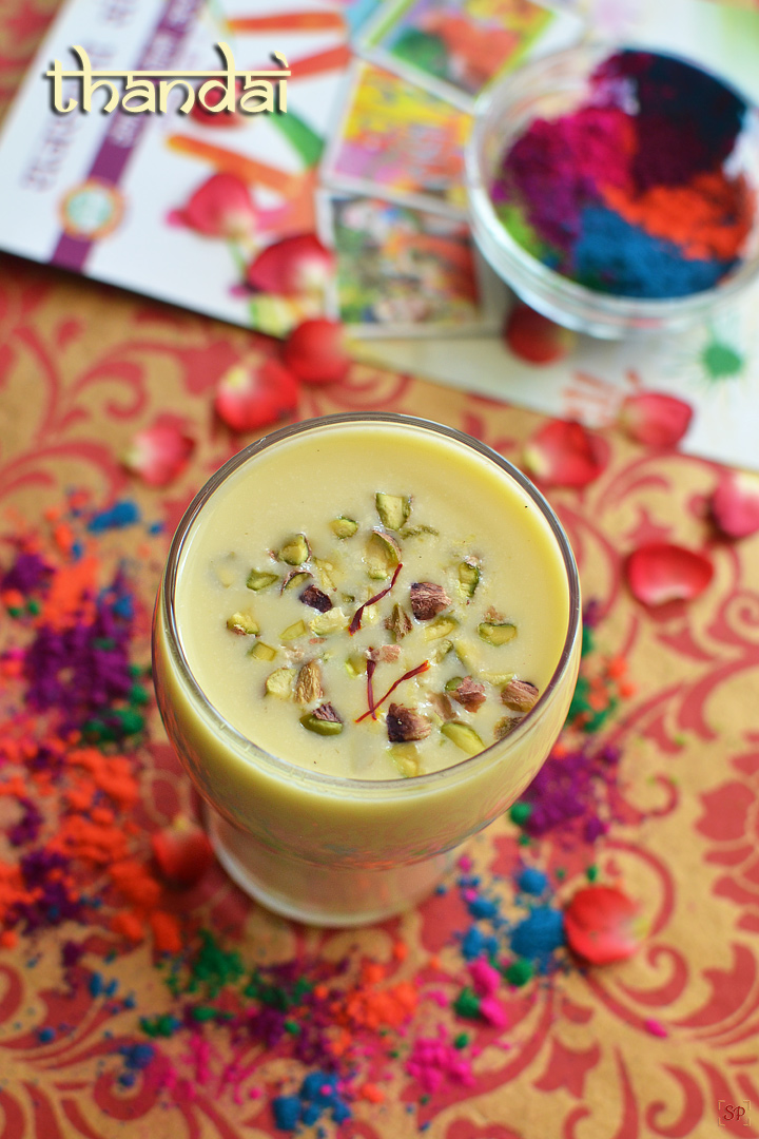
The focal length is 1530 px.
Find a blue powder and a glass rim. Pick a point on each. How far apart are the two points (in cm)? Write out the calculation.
Blue powder: at (638, 261), depth ≈ 39.0 cm
Glass rim: at (294, 767), depth ≈ 26.4 cm
Difference across the image ≈ 13.8 cm
Depth difference = 39.0 - 26.4 = 12.6 cm
Straight-line distance = sqrt(difference across the image^2 + depth difference^2) = sqrt(13.8^2 + 12.6^2) = 18.7 cm
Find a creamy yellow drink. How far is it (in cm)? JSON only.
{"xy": [363, 658], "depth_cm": 27.5}
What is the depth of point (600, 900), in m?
0.333
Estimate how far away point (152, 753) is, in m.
0.343
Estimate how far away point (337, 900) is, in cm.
32.6
